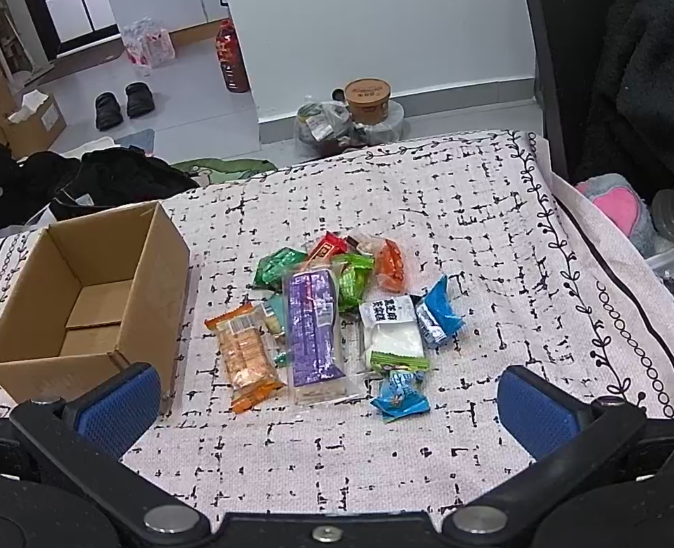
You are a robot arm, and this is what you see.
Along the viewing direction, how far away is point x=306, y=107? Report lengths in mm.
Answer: 1439 millimeters
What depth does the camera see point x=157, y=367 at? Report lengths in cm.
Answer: 43.5 centimeters
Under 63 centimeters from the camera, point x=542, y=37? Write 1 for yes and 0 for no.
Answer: 1
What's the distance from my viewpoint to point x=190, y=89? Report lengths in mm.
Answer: 2021 millimeters
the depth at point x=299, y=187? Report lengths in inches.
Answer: 25.0 inches
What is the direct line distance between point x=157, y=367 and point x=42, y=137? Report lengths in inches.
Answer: 73.5 inches
